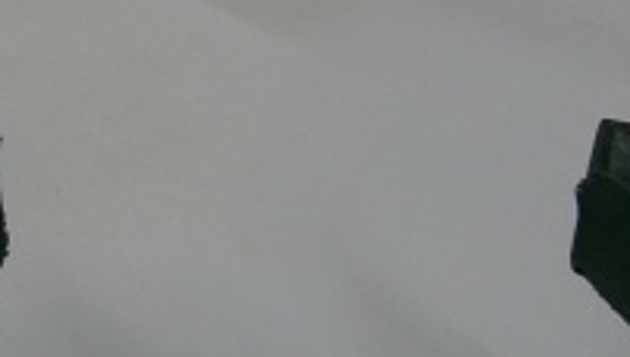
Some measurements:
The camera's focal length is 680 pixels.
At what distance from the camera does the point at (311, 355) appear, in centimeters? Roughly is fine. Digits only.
18
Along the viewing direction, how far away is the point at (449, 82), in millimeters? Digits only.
282
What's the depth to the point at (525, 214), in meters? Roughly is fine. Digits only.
0.23
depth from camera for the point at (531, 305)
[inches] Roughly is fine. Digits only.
8
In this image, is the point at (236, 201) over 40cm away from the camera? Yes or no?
No.
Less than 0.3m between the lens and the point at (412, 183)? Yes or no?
Yes.
